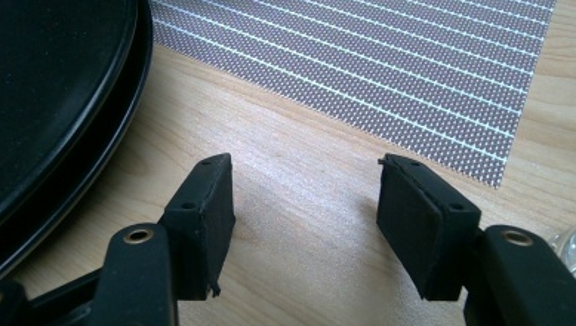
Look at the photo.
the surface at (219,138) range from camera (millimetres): 127
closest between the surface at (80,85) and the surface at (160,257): surface at (160,257)
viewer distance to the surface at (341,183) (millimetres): 116
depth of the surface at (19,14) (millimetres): 139
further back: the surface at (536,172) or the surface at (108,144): surface at (536,172)
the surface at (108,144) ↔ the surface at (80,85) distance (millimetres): 28
